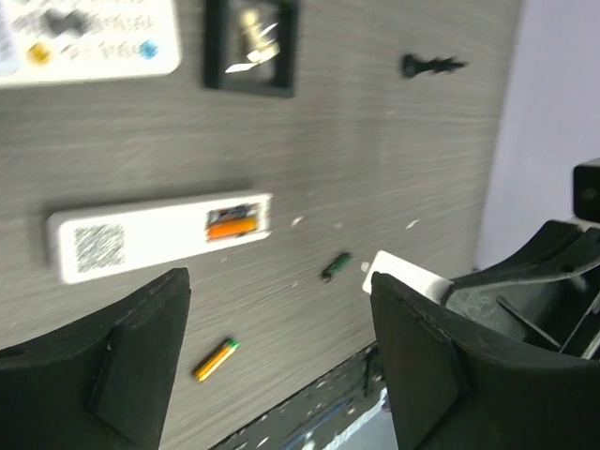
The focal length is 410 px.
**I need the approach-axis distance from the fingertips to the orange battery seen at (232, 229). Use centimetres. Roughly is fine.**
Roughly 10 centimetres.

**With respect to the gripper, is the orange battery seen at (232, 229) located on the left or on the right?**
The answer is left.

